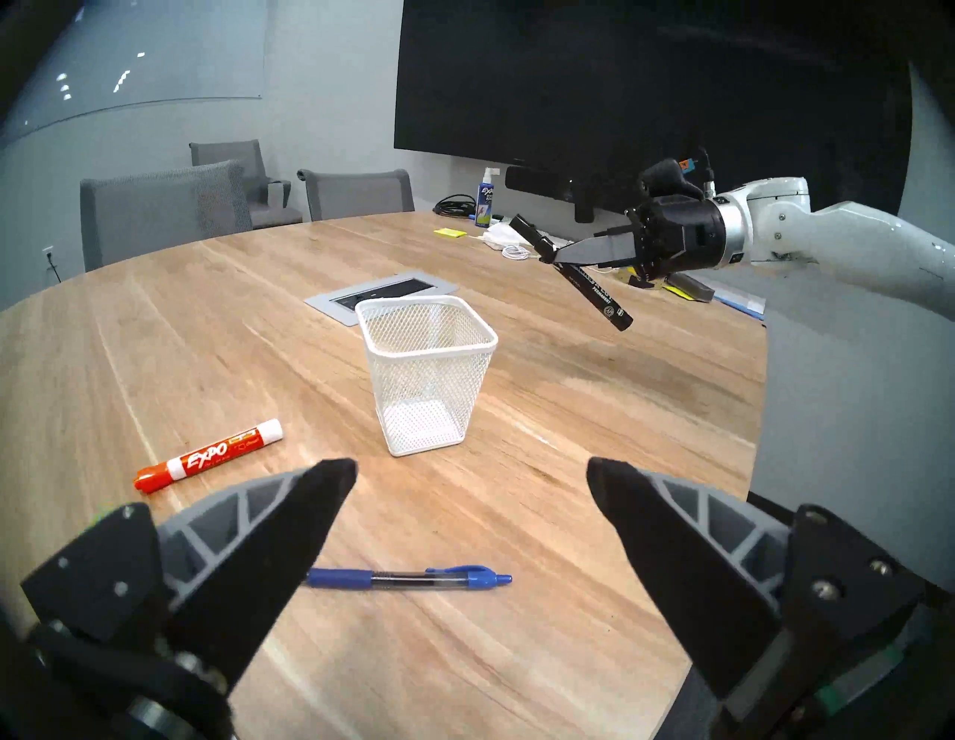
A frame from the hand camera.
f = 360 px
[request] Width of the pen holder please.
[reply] 9 cm.
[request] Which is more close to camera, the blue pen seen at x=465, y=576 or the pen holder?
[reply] The blue pen.
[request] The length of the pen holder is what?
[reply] 14 cm.
